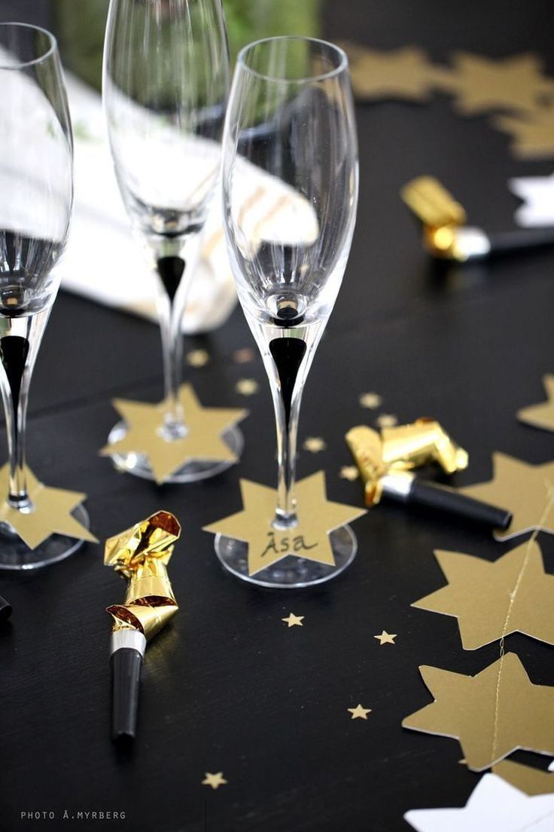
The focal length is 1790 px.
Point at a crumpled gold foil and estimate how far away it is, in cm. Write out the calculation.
Pixel: (144, 573)
Edges: (147, 639), (152, 514)
Span in the image = sqrt((152 - 147)^2 + (639 - 514)^2) = 125 px
True span ≈ 5.7 cm
Distance = focal length * true span / span in the image = 1790 * 5.7 / 125 = 81.6 cm
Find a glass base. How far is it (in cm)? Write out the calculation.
Pixel: (289, 564)
Edges: (223, 564), (354, 558)
Span in the image = sqrt((354 - 223)^2 + (564 - 558)^2) = 131 px
True span ≈ 6.2 cm
Distance = focal length * true span / span in the image = 1790 * 6.2 / 131 = 84.7 cm
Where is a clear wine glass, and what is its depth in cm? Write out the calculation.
Pixel: (290, 241)
Edges: (286, 582), (294, 38)
Span in the image = sqrt((294 - 286)^2 + (582 - 38)^2) = 544 px
True span ≈ 24.0 cm
Distance = focal length * true span / span in the image = 1790 * 24.0 / 544 = 79.0 cm
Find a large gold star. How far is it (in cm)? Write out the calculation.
Pixel: (287, 539)
Edges: (206, 530), (363, 512)
Span in the image = sqrt((363 - 206)^2 + (530 - 512)^2) = 158 px
True span ≈ 7.7 cm
Distance = focal length * true span / span in the image = 1790 * 7.7 / 158 = 87.2 cm
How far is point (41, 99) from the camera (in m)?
0.788
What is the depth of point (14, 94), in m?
0.783
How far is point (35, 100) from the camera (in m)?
0.782
